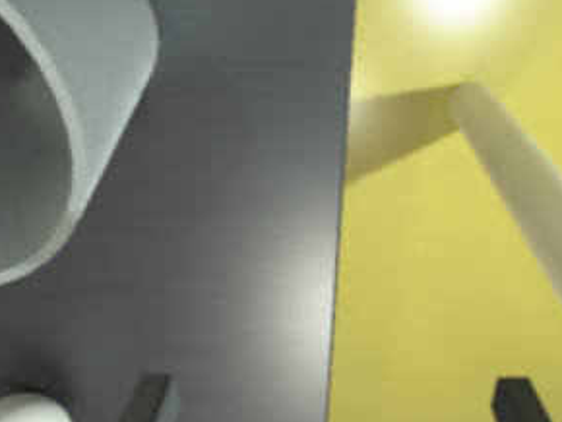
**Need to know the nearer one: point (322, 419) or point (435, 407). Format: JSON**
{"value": "point (322, 419)"}

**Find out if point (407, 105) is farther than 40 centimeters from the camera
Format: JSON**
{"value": true}

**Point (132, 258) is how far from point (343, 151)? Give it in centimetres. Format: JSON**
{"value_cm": 11.8}

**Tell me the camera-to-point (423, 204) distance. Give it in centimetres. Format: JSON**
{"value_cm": 112.0}

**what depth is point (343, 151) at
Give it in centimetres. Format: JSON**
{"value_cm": 21.7}

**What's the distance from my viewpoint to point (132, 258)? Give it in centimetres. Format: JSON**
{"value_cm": 25.6}

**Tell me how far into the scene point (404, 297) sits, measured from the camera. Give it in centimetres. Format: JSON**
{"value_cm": 126.8}

